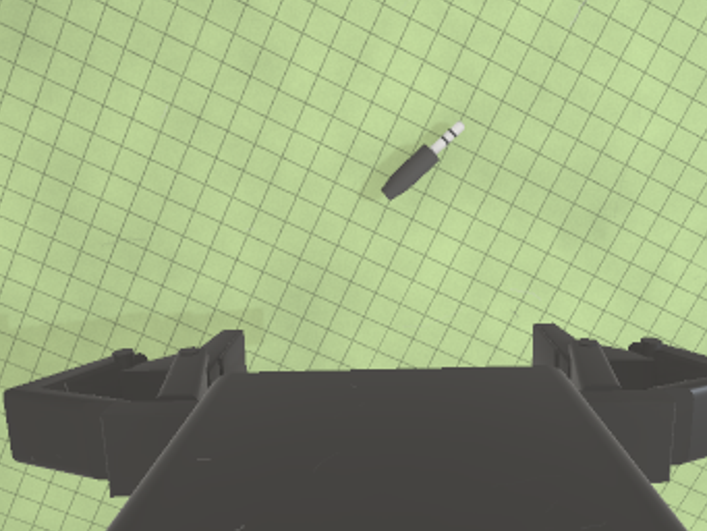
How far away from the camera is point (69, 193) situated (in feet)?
0.681

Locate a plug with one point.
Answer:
(419, 164)

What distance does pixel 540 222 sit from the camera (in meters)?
0.204

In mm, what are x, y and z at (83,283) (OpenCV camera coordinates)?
(-97, 6, 215)

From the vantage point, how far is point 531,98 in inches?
7.66

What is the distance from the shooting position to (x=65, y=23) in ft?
0.640

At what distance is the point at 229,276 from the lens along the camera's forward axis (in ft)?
0.697

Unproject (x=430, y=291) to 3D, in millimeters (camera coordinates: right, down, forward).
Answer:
(29, 9, 211)

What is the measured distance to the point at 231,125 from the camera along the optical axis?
0.657ft

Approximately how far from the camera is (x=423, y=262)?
209 millimetres

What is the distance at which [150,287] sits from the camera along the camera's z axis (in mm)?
214
